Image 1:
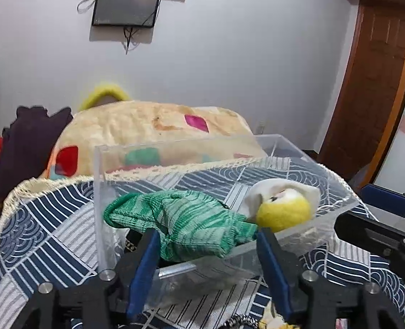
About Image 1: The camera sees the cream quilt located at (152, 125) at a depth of 0.691 m.
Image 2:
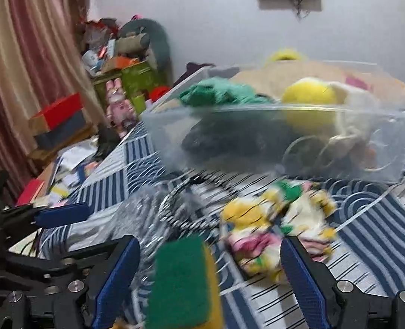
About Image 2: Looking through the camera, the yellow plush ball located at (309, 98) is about 0.157 m away.
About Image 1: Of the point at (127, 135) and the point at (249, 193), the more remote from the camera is the point at (127, 135).
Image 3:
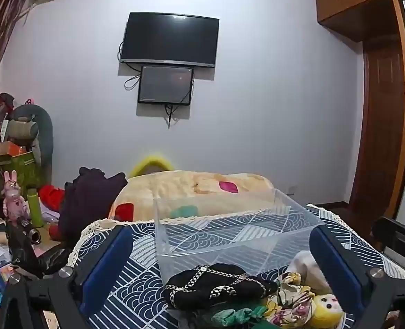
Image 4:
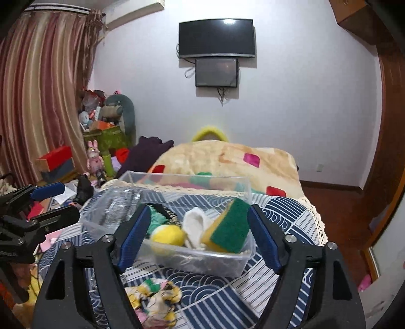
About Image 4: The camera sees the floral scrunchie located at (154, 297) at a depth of 0.137 m.
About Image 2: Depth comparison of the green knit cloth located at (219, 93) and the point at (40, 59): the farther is the point at (40, 59).
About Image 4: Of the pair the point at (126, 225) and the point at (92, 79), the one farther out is the point at (92, 79).
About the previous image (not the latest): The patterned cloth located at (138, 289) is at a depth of 0.259 m.
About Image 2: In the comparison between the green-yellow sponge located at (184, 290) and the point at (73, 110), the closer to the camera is the green-yellow sponge located at (184, 290).
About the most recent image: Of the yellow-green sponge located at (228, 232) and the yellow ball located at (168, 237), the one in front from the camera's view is the yellow-green sponge.
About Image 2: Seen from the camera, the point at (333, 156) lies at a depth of 0.170 m.
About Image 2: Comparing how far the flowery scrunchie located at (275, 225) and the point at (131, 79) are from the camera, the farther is the point at (131, 79).
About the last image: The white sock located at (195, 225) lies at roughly 0.204 m from the camera.
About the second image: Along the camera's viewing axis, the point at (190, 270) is 0.116 m out.
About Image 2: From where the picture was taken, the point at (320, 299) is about 0.062 m away.
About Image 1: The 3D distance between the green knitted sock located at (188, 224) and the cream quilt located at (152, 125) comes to 0.597 m.
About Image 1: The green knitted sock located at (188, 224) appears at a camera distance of 0.137 m.
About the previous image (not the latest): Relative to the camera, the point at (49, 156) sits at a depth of 1.385 m.
